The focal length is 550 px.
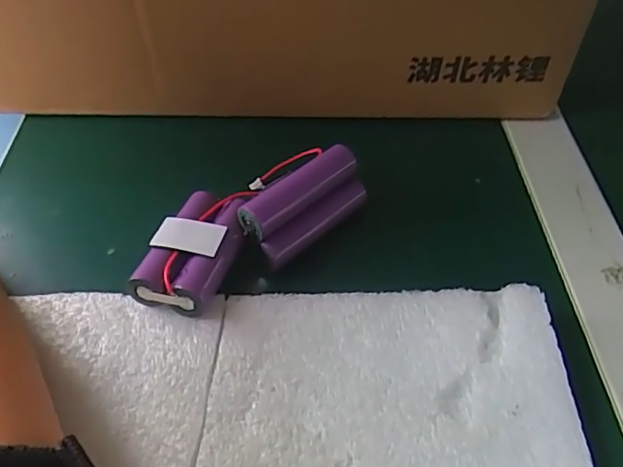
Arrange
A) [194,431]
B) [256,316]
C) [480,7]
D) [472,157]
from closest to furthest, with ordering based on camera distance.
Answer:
1. [194,431]
2. [256,316]
3. [480,7]
4. [472,157]

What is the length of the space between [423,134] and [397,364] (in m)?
0.168

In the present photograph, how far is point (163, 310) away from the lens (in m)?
0.243

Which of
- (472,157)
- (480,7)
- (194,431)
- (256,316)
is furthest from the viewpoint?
(472,157)

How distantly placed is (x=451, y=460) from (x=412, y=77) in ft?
0.684

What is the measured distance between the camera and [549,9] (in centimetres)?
29.0

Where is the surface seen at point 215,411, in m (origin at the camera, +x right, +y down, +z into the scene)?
(-0.037, 0.069, 0.213)

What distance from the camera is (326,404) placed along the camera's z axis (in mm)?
218

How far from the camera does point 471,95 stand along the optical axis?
13.09 inches

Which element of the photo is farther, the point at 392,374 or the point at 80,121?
the point at 80,121

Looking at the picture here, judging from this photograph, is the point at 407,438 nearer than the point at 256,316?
Yes

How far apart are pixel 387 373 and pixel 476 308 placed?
2.00 inches

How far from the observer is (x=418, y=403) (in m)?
0.216

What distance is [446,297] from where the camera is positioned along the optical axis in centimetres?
24.6

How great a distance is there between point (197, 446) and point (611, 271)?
0.214 meters

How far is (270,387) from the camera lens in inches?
8.64

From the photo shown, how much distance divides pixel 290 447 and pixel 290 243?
9.7 centimetres

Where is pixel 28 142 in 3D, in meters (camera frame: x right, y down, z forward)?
(-0.169, -0.054, 0.331)

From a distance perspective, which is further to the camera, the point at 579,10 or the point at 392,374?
the point at 579,10

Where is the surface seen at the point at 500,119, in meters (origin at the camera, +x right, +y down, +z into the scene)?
(0.119, -0.072, 0.349)

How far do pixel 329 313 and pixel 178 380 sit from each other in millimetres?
69

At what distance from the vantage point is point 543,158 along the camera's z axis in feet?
1.083

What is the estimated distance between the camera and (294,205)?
0.871ft
